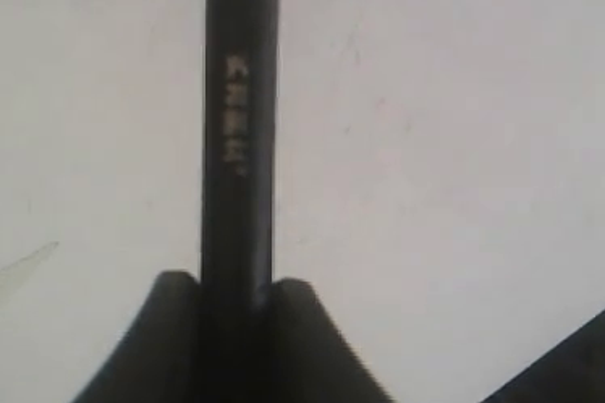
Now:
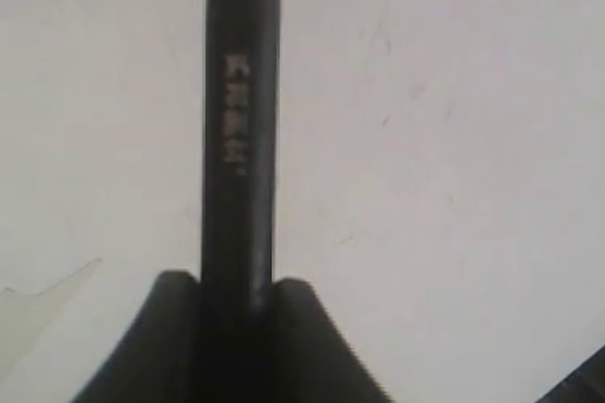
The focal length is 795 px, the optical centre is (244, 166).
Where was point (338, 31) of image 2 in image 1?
[312, 39]
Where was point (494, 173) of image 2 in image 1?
[446, 191]
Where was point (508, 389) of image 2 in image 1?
[441, 402]
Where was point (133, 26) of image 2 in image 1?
[115, 15]
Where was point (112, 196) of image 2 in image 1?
[76, 182]
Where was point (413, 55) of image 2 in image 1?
[380, 70]
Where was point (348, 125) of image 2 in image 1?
[313, 132]
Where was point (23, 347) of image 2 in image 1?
out of view
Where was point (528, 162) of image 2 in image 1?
[478, 183]
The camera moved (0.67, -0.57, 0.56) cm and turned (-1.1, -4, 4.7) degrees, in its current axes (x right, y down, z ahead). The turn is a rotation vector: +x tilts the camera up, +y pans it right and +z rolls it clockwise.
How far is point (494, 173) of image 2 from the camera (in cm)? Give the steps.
Same point in image 1: (446, 191)
Lens distortion: small
Corrected for the turn = (446, 191) rotated by (1.1, 4, -4.7) degrees = (507, 157)
Shift in y = 157 - 173 = -16 px
Pixels from centre = 157 - 166 = -9 px
Depth = (focal length × move down - pixels from centre × move ahead) / shift = (795 × (-0.57) - (-9) × 0.56) / (-16) = (-453.15 - (-5.04)) / (-16) = -448.11 / (-16) = 28.0 cm
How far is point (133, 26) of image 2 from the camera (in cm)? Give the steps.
Same point in image 1: (115, 15)
Lens distortion: small
Corrected for the turn = (115, 15) rotated by (1.1, 4, -4.7) degrees = (159, 9)
Shift in x = 159 - 133 = 26 px
Pixels from centre = 159 - 244 = -85 px
Depth = (focal length × move right - pixels from centre × move ahead) / shift = (795 × 0.67 - (-85) × 0.56) / 26 = (532.65 - (-47.6)) / 26 = 580.25 / 26 = 22.3 cm
